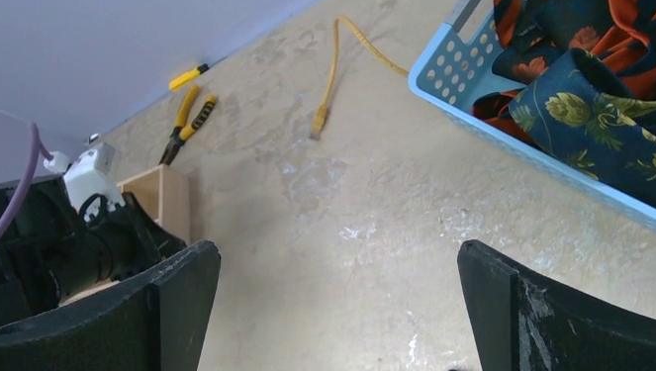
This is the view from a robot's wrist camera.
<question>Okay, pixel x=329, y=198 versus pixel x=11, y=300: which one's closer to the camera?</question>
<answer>pixel x=11, y=300</answer>
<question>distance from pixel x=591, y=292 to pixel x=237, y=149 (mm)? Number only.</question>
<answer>464</answer>
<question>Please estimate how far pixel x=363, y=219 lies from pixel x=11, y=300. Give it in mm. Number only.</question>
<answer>325</answer>
